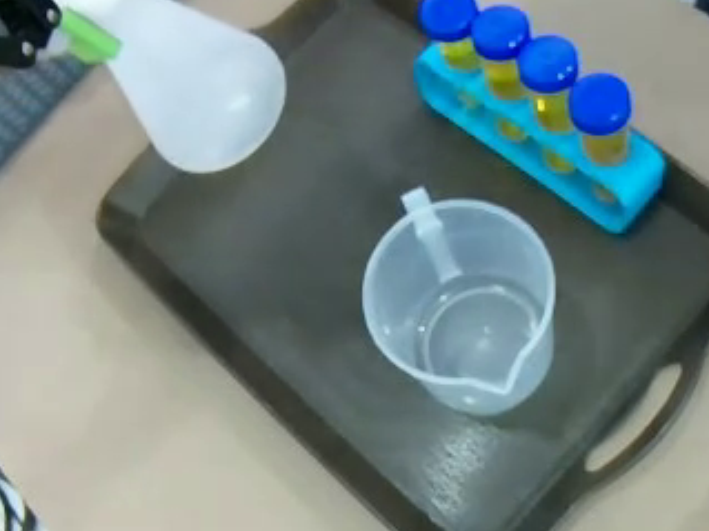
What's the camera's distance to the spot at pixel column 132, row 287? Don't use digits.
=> twenty-three inches
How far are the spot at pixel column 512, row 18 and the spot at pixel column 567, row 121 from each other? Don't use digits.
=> three inches
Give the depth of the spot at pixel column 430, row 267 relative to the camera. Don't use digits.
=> eighteen inches
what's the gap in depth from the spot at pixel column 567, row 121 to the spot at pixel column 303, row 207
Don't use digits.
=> four inches
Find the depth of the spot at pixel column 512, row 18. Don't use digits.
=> seventeen inches
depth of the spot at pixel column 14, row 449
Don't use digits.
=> twenty-two inches
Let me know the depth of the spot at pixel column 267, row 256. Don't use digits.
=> twenty-two inches
